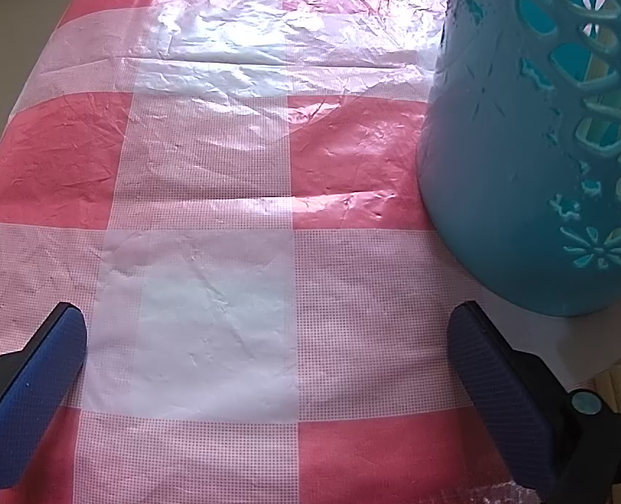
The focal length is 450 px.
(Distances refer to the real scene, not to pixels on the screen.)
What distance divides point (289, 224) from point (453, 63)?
0.224 ft

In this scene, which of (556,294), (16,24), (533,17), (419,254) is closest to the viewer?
(533,17)

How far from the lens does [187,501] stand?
0.099 m

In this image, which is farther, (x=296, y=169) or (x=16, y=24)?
(x=16, y=24)

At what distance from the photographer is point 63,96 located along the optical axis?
0.151 meters

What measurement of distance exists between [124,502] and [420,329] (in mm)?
95

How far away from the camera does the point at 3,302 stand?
0.380 feet

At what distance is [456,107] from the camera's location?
0.102 metres

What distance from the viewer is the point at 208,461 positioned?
0.105 m

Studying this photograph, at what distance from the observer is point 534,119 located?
0.077 m

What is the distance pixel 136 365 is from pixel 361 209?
0.083m

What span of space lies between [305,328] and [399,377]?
3.0cm

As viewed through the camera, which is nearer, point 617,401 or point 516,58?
point 516,58

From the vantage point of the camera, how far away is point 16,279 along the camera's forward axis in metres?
0.119

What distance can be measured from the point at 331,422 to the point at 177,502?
0.149ft

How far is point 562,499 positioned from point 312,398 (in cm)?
7.3

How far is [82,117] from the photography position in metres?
0.147

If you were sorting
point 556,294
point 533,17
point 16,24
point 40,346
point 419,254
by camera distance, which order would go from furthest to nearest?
point 16,24 → point 419,254 → point 556,294 → point 40,346 → point 533,17

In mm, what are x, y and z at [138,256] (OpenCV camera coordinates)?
(-52, 2, 128)

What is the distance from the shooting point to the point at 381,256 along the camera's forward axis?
0.135 m

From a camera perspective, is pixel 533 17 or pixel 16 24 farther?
pixel 16 24

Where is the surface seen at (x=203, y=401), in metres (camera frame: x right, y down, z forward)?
(-0.027, 0.041, 0.112)

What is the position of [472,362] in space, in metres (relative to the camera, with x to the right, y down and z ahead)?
(0.042, 0.030, 0.108)
